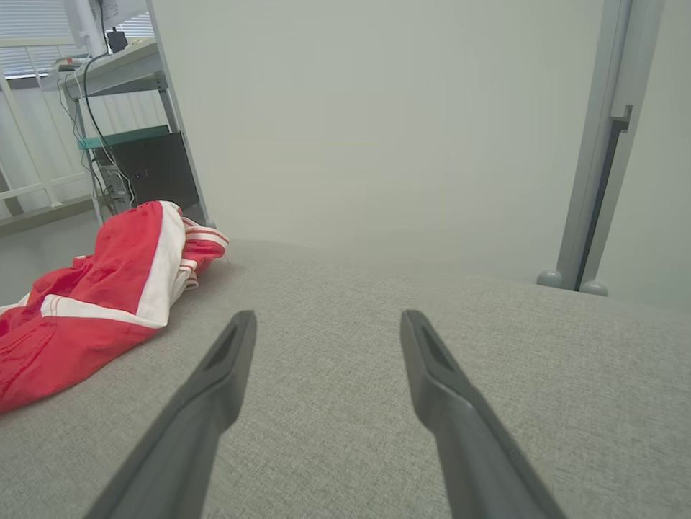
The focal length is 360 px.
The spot at (590,177) is at a depth of 557 millimeters.
Measured from the camera, the spot at (56,169) sits behind the spot at (382,203) by 1532 millimeters.
For the spot at (421,210) versus the spot at (88,375), closer to the camera is the spot at (88,375).
In this image, the depth of the spot at (235,192) is roughly 1002 millimeters.
The spot at (113,26) has a depth from the camera of 1337 millimeters.
Straight-line distance, the spot at (421,210) to the spot at (56,169): 2674 millimeters.
